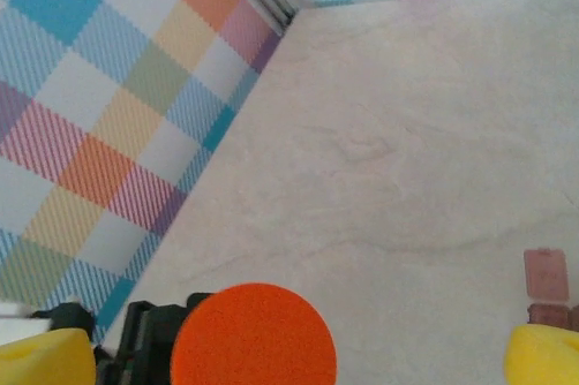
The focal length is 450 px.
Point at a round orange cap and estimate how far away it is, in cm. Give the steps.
Pixel: (254, 360)
Edges: (171, 369), (336, 369)
Size in the image = 336 - 171 = 165 px
Physical size ≈ 4.9 cm
Depth = focal length · physical size / size in the image = 450 · 4.9 / 165 = 13.4 cm
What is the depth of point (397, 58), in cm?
59.4
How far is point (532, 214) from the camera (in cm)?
39.7
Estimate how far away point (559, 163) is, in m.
0.404
